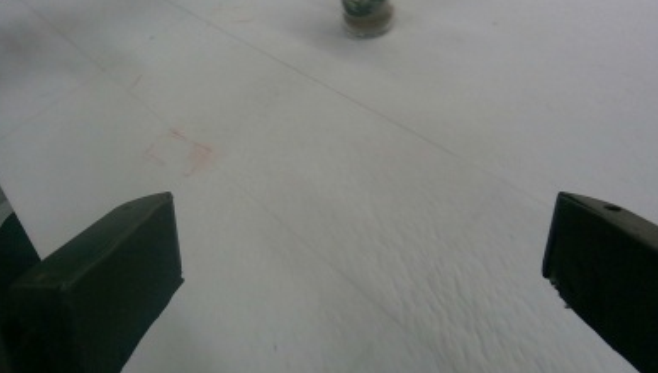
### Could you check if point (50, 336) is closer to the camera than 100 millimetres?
Yes.

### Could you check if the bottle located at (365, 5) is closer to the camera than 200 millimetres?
No.

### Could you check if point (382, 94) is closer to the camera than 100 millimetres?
No.

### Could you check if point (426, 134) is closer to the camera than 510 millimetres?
Yes.

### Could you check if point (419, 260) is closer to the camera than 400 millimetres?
Yes.

